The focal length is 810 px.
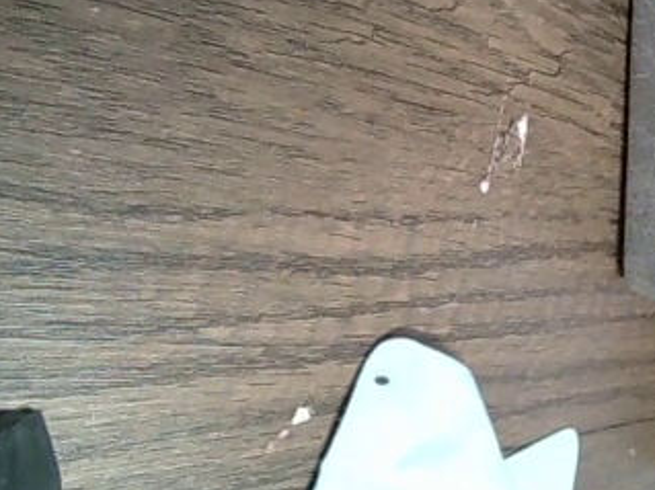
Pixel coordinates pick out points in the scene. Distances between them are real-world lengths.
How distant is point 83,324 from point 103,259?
10mm

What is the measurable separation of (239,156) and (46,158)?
1.30 inches

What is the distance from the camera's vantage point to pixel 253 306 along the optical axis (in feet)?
0.49

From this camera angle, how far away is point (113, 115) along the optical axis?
4.83 inches

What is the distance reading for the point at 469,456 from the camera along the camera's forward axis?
0.643 ft

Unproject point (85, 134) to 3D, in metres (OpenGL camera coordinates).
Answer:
(-0.035, 0.016, -0.121)

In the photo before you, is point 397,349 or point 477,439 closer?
point 397,349

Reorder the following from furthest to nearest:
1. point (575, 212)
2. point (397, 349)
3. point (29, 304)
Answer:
point (575, 212), point (397, 349), point (29, 304)

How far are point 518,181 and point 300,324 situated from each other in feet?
0.23

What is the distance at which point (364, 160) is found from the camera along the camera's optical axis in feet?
0.52

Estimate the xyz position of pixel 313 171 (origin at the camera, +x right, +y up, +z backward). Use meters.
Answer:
(-0.002, 0.014, -0.151)

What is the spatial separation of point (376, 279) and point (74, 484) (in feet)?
0.22

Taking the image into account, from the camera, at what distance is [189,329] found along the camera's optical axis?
0.14 metres

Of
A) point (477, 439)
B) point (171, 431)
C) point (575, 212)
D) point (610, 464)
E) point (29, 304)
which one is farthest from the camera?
point (610, 464)

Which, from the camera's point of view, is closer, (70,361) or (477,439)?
(70,361)

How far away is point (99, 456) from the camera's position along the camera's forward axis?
0.446 feet

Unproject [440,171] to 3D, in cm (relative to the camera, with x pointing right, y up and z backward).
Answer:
(2.5, 1.6, -17.6)

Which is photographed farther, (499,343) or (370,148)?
(499,343)

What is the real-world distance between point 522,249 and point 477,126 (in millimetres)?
40

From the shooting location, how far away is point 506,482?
20.8cm

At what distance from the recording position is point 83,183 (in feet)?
0.40

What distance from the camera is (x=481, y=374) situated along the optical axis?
8.07 inches
